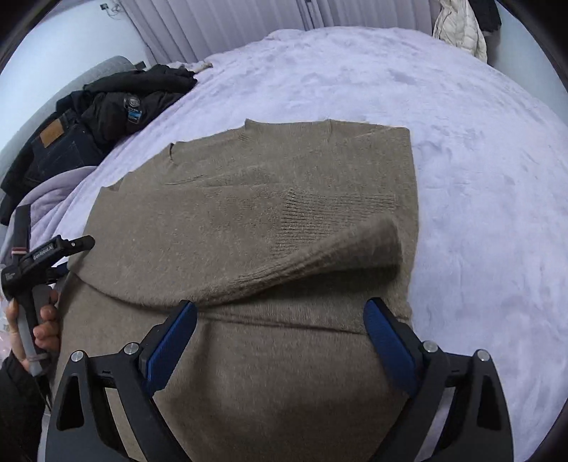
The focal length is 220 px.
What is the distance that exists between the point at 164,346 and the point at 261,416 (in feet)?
0.20

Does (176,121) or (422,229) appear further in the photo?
(176,121)

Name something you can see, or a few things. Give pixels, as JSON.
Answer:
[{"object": "cream puffer jacket", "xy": [458, 28]}, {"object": "lavender plush blanket", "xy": [479, 149]}, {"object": "bed", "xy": [479, 177]}]

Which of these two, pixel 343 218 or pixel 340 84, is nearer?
pixel 343 218

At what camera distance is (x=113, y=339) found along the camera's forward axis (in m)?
0.14

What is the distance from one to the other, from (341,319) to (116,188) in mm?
378

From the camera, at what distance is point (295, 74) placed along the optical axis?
1.075 ft

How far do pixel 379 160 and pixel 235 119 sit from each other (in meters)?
0.22

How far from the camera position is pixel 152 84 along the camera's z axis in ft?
1.38

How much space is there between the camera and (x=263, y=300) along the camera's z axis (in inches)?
4.71

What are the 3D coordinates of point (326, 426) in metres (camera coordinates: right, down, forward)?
(0.023, 0.089, 0.076)

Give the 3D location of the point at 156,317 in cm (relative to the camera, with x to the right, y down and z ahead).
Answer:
(-9.3, 5.7, 14.1)

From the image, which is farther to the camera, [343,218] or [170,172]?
[170,172]

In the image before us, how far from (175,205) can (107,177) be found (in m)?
0.37

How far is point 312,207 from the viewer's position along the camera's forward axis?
5.61 inches

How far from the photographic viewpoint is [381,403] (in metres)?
0.07

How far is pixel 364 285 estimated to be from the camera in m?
0.11

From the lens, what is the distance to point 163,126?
15.20 inches
